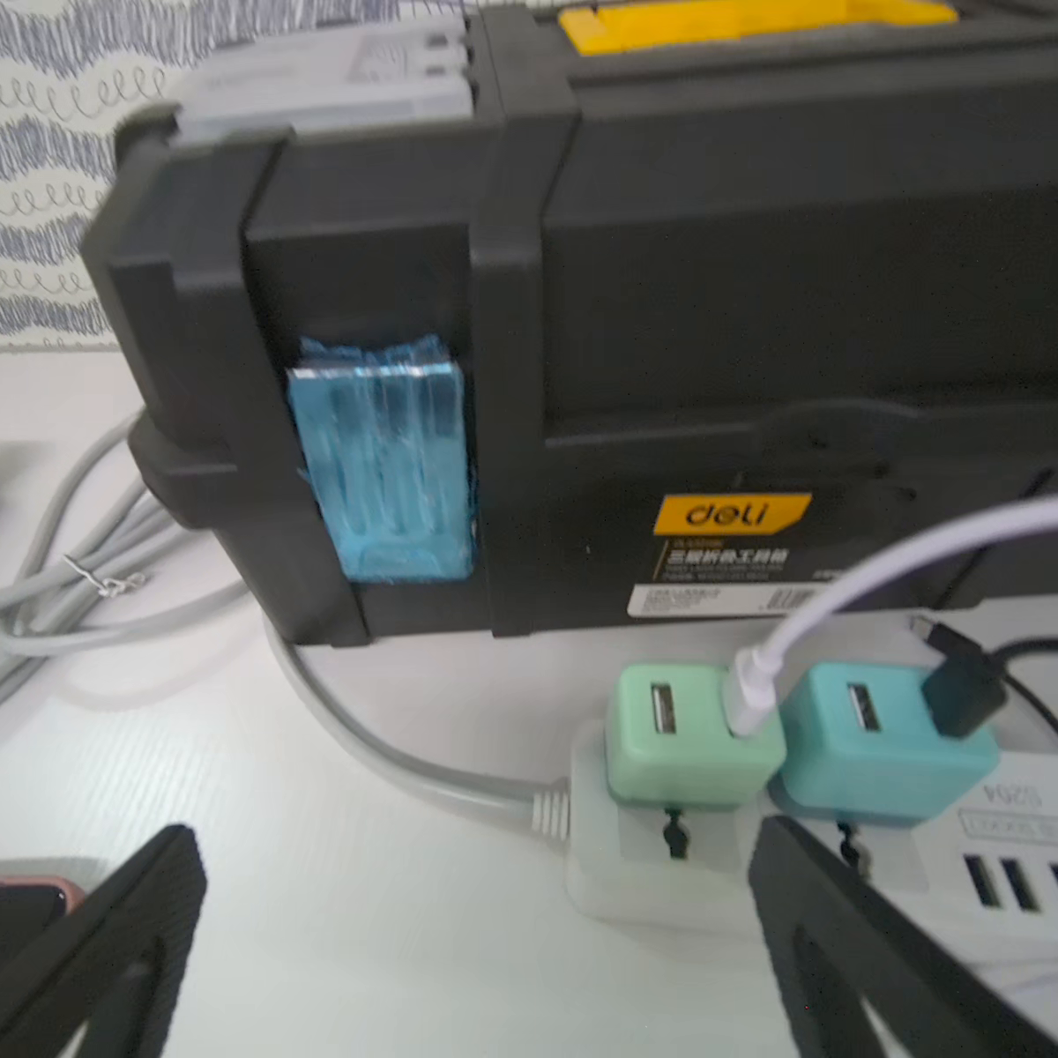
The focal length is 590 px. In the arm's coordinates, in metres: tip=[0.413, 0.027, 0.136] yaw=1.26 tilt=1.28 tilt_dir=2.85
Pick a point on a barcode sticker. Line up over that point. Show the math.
Barcode sticker: pixel (659, 600)
Where the gripper would land: (495, 1015)
Gap right in the picture ≈ 0.066 m
Gap up in the picture ≈ 0.114 m
Picture right, in the arm's axes = (cos(yaw), sin(yaw)) = (cos(1.26), sin(1.26)) = (0.306, 0.952)
Picture up, in the arm's axes = (-sin(yaw), cos(yaw)) = (-0.952, 0.306)
Move = gap right × picture right + gap up × picture up = 0.066 × (0.306, 0.952) + 0.114 × (-0.952, 0.306) = (-0.088, 0.098) m
Goal = tip + move = (0.413, 0.027) + (-0.088, 0.098) = (0.325, 0.125) m
Length of the move = √((-0.088)² + 0.098²) = 0.132 m
Lined up before the move (within 0.02 m)? 0.132 ≥ 0.02, so no
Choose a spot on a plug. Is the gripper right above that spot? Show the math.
Plug: pixel (876, 765)
Where the gripper would land: (495, 1015)
Gap right in the picture ≈ 0.097 m
Gap up in the picture ≈ 0.033 m
Picture right, in the arm's axes = (cos(yaw), sin(yaw)) = (cos(1.26), sin(1.26)) = (0.306, 0.952)
Picture up, in the arm's axes = (-sin(yaw), cos(yaw)) = (-0.952, 0.306)
Move = gap right × picture right + gap up × picture up = 0.097 × (0.306, 0.952) + 0.033 × (-0.952, 0.306) = (-0.002, 0.102) m
Goal = tip + move = (0.413, 0.027) + (-0.002, 0.102) = (0.411, 0.129) m
Length of the move = √((-0.002)² + 0.102²) = 0.102 m
Lined up (within 0.02 m)? 0.102 ≥ 0.02, so no
